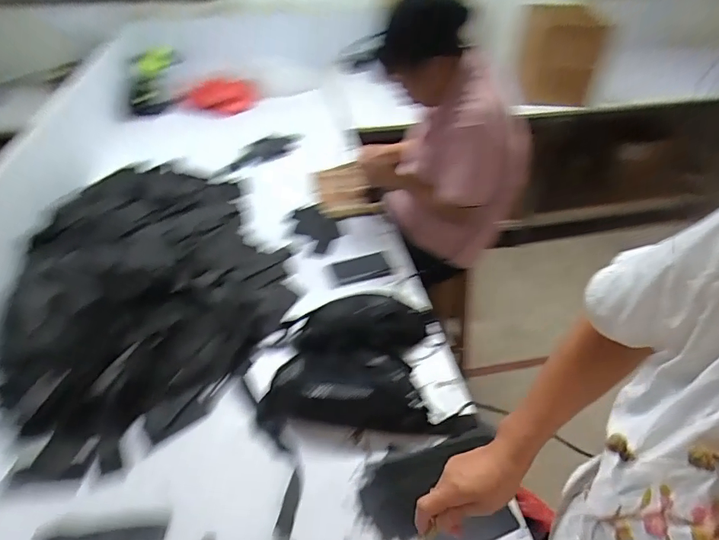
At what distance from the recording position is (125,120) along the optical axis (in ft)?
6.080

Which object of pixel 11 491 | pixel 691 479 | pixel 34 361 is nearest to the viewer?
pixel 691 479

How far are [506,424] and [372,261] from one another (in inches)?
25.89

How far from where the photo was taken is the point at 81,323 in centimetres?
82.4

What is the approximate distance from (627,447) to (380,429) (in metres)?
0.534

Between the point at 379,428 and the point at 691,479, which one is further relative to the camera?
the point at 379,428

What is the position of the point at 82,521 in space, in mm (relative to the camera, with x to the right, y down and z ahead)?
(-410, 372, 652)

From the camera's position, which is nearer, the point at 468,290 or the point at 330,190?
the point at 330,190

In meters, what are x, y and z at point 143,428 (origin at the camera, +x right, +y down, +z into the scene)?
(-0.368, 0.270, 0.750)

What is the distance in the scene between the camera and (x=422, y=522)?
48.8 centimetres

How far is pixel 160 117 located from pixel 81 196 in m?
0.893

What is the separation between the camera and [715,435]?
0.757 feet

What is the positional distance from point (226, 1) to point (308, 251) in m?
1.328

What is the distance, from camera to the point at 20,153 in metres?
1.736

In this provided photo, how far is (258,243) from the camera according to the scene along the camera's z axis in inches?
46.64

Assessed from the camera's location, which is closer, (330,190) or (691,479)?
(691,479)

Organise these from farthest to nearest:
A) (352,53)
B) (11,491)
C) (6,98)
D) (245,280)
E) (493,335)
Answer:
(493,335) > (6,98) > (352,53) > (245,280) > (11,491)

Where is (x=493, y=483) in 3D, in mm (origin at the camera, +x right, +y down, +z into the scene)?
(148, 237, 488)

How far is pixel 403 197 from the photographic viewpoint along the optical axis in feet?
4.478

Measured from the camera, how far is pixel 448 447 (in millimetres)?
738

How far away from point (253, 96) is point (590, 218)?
6.412 feet

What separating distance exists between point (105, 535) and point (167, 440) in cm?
15.5

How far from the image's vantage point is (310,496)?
671 mm
